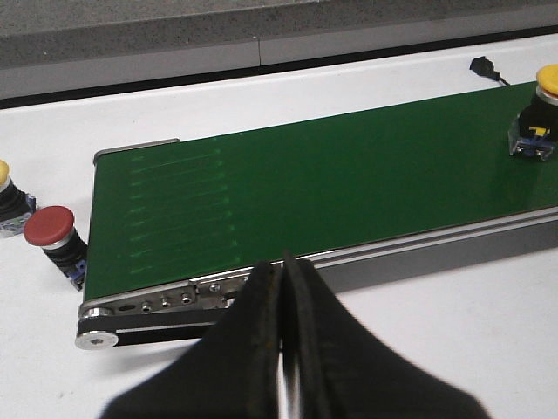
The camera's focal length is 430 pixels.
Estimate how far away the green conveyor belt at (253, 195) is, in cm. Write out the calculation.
True size ≈ 36.4 cm
Endpoints: (91, 228), (506, 144)
Size in the image = √((506 - 91)² + (228 - 144)²) = 423 px
Depth = focal length × true size / size in the image = 430 × 36.4 / 423 = 37.0 cm
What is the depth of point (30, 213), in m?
0.423
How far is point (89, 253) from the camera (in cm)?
33.1
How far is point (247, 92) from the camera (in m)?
0.562
